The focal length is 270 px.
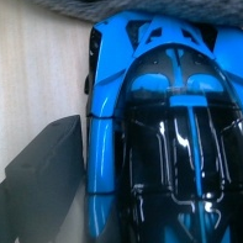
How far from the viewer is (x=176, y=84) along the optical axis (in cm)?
8.0

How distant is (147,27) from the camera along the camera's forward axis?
9.4 cm

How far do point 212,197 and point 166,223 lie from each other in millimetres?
13

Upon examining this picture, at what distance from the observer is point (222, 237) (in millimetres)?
62

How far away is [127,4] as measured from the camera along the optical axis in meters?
0.11

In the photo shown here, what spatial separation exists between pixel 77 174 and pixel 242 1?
8.4 centimetres

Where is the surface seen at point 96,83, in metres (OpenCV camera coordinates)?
(-0.008, -0.012, 0.087)

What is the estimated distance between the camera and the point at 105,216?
2.80 inches

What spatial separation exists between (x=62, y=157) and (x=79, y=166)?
0.045ft

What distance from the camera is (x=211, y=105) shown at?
0.242ft

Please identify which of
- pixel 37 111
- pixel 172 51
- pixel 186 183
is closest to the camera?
pixel 186 183

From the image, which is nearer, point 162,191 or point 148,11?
point 162,191

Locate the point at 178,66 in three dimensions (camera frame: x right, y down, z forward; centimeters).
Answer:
(1.8, -1.8, 8.4)

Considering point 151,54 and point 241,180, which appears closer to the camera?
point 241,180

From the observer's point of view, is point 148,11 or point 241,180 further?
point 148,11

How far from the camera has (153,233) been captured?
63 millimetres

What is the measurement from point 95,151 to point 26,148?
0.060 feet

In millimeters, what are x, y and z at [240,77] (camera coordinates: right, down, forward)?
(39, -15, 84)

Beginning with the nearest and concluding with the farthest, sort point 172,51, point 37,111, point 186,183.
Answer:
point 186,183 < point 172,51 < point 37,111

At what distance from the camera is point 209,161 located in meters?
0.07

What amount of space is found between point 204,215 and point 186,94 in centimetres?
3.3

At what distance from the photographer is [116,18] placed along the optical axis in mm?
100
